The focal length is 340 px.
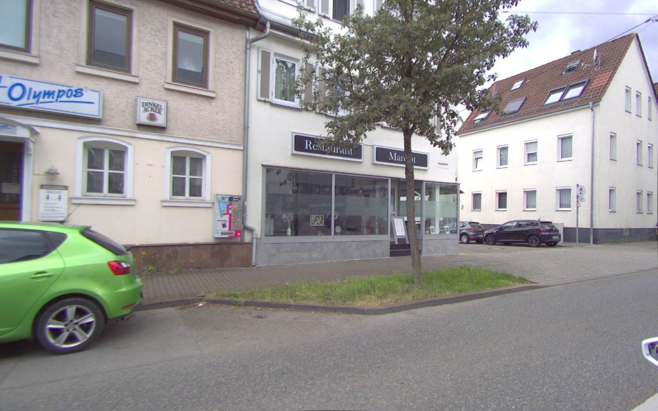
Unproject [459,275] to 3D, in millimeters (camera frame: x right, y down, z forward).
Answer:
(2986, 1507, 7886)

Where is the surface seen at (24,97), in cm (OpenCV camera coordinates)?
(-601, -208, 660)

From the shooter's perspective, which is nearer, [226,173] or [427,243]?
[226,173]

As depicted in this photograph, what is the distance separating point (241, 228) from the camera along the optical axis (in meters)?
8.86

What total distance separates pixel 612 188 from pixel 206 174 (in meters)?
22.5

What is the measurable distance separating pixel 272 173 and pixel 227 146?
5.62 meters

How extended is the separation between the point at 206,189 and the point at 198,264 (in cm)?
177

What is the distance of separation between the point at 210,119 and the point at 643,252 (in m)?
17.5

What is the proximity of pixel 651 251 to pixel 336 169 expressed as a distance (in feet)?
47.0

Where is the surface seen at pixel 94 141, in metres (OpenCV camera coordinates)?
(-5.22, -1.41, 7.42)

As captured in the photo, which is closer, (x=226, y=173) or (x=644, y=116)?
(x=226, y=173)

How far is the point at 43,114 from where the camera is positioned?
680cm

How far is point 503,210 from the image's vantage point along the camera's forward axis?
912 inches

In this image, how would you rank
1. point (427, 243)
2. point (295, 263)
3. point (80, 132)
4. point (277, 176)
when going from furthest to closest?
point (277, 176)
point (427, 243)
point (295, 263)
point (80, 132)

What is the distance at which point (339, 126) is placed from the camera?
6565mm

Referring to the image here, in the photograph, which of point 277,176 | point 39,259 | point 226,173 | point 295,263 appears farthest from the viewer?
point 277,176

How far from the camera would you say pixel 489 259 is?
11.1 m

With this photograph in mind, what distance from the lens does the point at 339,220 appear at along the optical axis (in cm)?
1134

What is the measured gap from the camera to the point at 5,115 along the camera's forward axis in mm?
6115

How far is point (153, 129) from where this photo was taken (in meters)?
7.75

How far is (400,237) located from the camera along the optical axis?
41.6 ft

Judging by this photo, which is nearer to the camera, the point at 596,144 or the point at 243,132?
the point at 243,132

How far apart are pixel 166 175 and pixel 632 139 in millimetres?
26722
